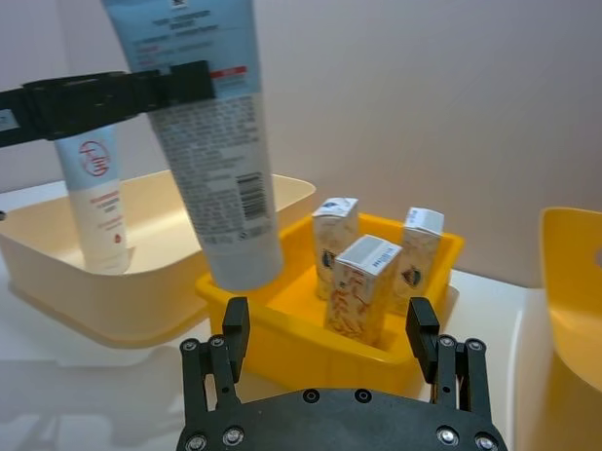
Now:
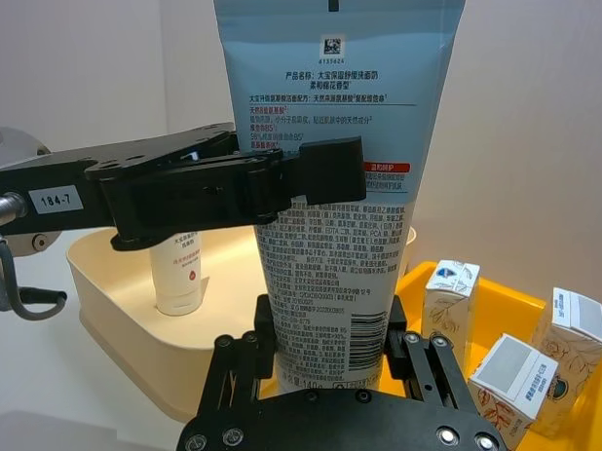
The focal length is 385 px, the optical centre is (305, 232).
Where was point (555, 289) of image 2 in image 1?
[411, 208]
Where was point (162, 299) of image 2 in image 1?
[90, 263]
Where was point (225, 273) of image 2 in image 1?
[150, 242]
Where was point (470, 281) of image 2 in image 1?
[348, 207]
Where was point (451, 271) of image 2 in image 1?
[334, 203]
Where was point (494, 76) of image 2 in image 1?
[359, 50]
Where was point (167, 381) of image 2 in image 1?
[101, 313]
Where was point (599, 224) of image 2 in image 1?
[446, 161]
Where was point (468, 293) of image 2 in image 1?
[344, 215]
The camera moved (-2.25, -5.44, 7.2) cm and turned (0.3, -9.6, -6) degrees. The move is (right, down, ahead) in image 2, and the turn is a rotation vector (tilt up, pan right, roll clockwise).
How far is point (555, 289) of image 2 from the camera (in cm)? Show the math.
Same point in image 1: (411, 208)
Lens distortion: small
With the camera's turn undone = (411, 208) rotated by (-0.3, 9.6, 6) degrees = (486, 224)
Parallax in x = 486 - 555 = -69 px
Pixels from centre = 486 - 305 = 181 px
Depth = (focal length * move right - pixels from centre * move ahead) / parallax = (385 * (-2.25) - 181 * 7.2) / (-69) = (-866.25 - 1303.2) / (-69) = -2169.45 / (-69) = 31.4 cm
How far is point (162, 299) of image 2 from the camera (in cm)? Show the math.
Same point in image 1: (90, 263)
Lens distortion: small
With the camera's turn undone = (90, 263) rotated by (-0.3, 9.6, 6) degrees = (166, 245)
Parallax in y = 245 - 299 = -54 px
Pixels from centre = 245 - 232 = 13 px
Depth = (focal length * move down - pixels from centre * move ahead) / parallax = (385 * (-5.44) - 13 * 7.2) / (-54) = (-2094.4 - 93.6) / (-54) = -2188 / (-54) = 40.5 cm
